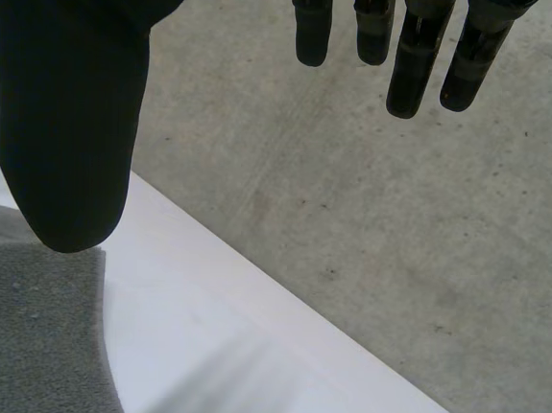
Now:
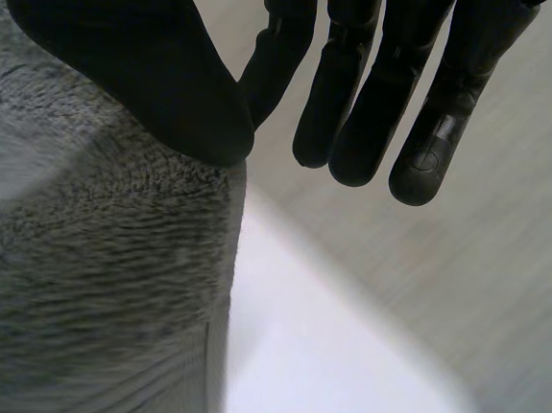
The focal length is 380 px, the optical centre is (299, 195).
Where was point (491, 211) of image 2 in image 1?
[522, 261]
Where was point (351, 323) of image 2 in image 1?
[408, 389]
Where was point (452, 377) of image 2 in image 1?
out of view
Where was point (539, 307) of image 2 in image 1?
out of view
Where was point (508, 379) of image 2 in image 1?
out of view
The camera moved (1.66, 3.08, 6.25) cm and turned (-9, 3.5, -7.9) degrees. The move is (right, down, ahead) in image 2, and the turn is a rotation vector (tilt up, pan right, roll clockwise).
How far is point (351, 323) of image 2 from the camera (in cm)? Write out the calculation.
Same point in image 1: (408, 389)
Lens distortion: small
Corrected for the turn = (408, 389) rotated by (9, -3.5, 7.9) degrees = (356, 327)
Shift in x = 356 - 351 = 5 px, too small to triangulate
Depth by eye ≈ 61.8 cm
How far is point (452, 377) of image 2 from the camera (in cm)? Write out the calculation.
Same point in image 1: out of view, so can't triangulate
Depth by eye ≈ 61.3 cm
